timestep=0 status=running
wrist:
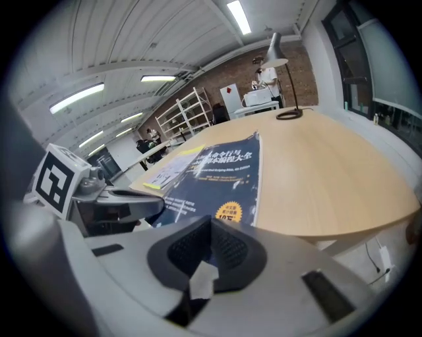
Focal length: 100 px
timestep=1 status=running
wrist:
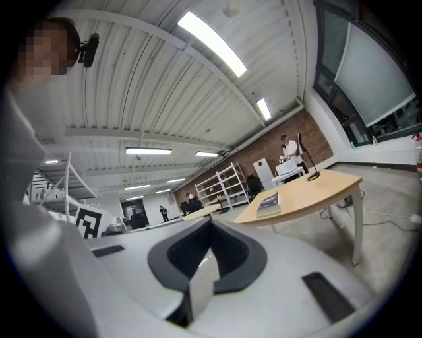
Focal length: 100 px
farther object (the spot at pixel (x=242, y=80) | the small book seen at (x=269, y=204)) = the spot at pixel (x=242, y=80)
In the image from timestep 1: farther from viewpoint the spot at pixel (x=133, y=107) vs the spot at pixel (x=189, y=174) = the spot at pixel (x=189, y=174)
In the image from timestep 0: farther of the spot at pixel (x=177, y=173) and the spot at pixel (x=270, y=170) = the spot at pixel (x=177, y=173)
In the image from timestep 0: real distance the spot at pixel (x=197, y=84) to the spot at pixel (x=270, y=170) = 475 cm
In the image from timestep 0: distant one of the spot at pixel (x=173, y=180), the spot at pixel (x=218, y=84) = the spot at pixel (x=218, y=84)
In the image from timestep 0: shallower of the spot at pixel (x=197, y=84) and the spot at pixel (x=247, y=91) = the spot at pixel (x=247, y=91)
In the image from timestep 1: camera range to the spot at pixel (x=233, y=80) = 161 cm
